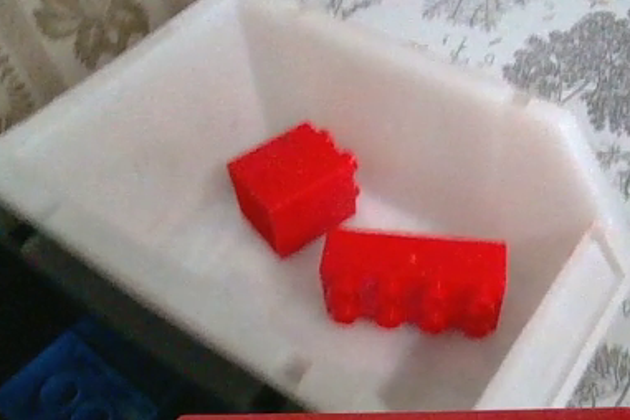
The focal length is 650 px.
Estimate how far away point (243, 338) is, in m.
0.156
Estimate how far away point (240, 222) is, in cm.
27.1
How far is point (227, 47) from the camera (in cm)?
24.4
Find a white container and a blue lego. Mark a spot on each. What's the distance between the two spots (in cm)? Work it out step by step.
White container: pixel (118, 169), depth ≈ 22.4 cm
Blue lego: pixel (66, 404), depth ≈ 20.4 cm
Difference in the image plane ≈ 7.8 cm
Depth difference = 22.4 − 20.4 = 2.0 cm
Total distance = √(difference in the image plane² + depth difference²) = √(7.8² + 2.0²) = 8.1 cm
